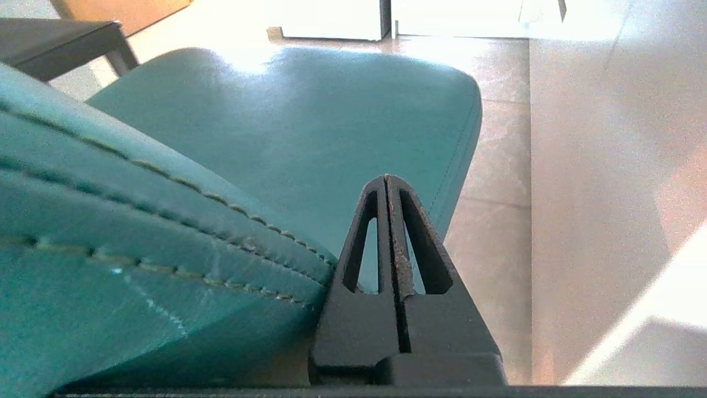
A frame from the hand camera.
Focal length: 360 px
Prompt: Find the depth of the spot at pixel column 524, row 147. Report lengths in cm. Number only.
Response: 119.6

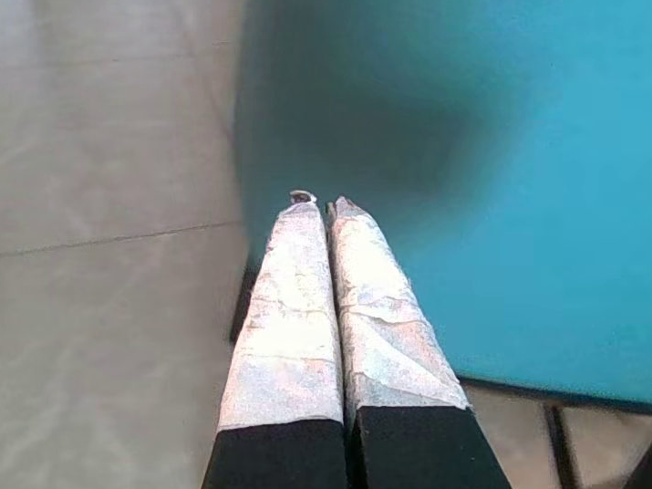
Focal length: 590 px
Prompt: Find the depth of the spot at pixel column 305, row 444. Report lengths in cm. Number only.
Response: 7.7

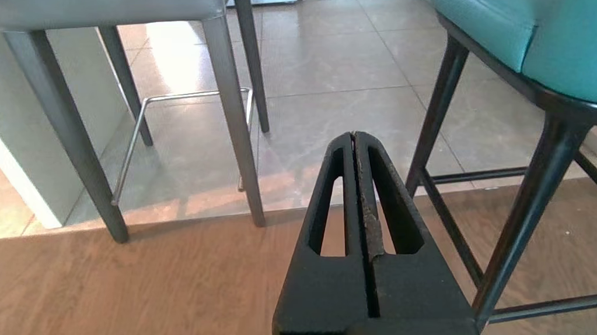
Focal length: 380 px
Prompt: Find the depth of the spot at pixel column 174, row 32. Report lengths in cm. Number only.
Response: 205.1

